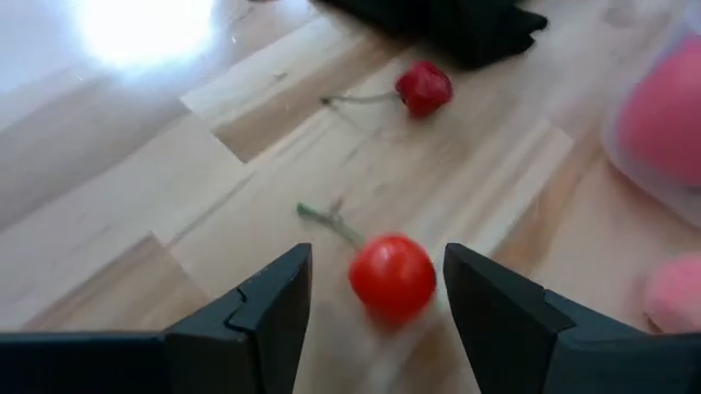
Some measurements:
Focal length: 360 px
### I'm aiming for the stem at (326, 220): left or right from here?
Left

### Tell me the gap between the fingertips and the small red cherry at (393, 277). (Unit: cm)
1.0 centimeters

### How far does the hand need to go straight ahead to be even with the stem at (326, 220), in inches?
0.6 inches

